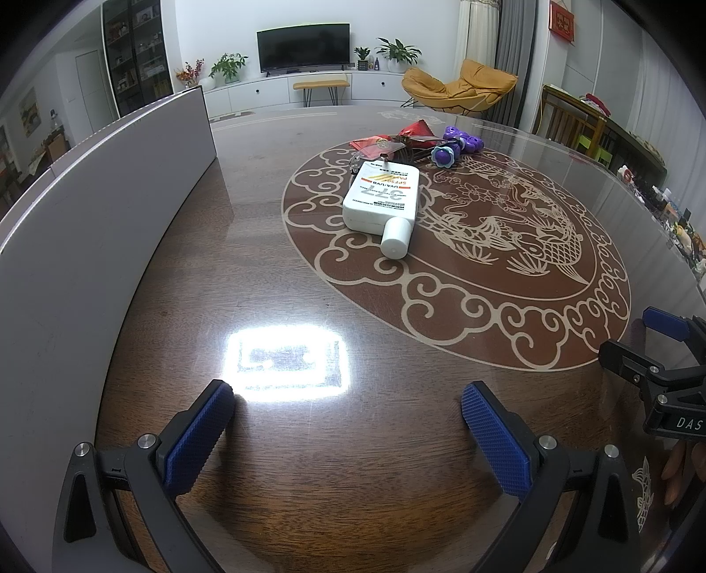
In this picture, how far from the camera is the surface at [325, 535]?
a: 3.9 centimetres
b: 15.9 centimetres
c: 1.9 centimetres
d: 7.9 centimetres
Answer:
d
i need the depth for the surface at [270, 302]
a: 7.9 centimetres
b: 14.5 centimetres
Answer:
b
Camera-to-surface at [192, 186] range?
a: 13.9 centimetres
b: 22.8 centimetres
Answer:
b
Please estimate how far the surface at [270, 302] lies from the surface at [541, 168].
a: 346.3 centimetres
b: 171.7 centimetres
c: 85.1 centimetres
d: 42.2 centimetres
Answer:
d
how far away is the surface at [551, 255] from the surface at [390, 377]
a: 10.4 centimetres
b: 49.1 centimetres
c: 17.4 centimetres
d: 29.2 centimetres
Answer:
c
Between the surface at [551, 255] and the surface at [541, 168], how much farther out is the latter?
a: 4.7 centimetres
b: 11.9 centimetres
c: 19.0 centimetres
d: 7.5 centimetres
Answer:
b
